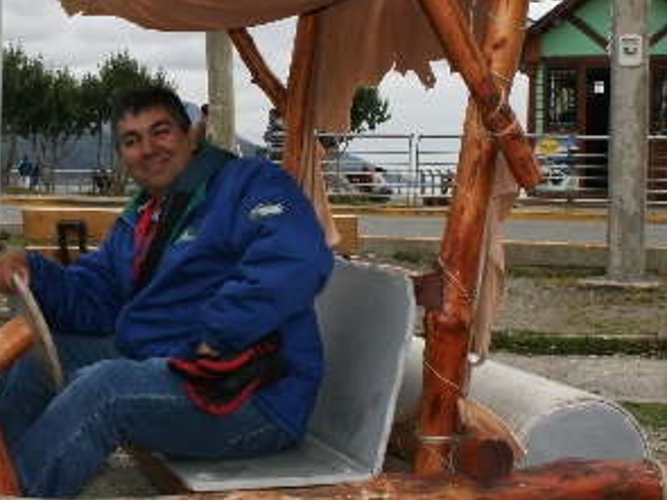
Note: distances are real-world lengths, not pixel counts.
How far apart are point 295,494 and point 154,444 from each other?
0.49m

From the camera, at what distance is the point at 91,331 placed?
5554mm

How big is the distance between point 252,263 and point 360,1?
1935mm

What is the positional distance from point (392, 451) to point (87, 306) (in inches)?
50.3

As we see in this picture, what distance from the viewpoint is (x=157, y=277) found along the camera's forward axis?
508cm

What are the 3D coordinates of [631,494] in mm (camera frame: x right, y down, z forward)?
(885, 726, 4913)

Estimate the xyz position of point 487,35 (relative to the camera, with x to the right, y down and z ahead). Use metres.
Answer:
(0.47, -0.67, 4.97)

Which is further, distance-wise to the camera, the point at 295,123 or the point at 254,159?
the point at 295,123

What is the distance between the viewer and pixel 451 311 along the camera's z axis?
4.83 metres

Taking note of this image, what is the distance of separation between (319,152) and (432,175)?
1980 cm

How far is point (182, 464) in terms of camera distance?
4.90 m

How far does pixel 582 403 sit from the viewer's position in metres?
5.09

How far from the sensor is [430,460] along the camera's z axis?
4.83 m

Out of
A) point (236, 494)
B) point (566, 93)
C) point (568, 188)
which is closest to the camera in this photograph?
point (236, 494)

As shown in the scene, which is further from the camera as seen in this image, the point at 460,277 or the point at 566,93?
the point at 566,93

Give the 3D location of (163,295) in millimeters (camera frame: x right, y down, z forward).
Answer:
(-541, 145, 5068)

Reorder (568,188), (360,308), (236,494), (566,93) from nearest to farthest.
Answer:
(236,494)
(360,308)
(568,188)
(566,93)

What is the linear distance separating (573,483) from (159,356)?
4.31ft

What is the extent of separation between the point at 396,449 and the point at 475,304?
1.08m

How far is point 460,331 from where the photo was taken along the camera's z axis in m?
4.83

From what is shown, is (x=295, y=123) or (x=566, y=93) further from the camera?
(x=566, y=93)

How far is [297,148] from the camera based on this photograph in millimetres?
6435

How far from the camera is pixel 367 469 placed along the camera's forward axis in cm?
481
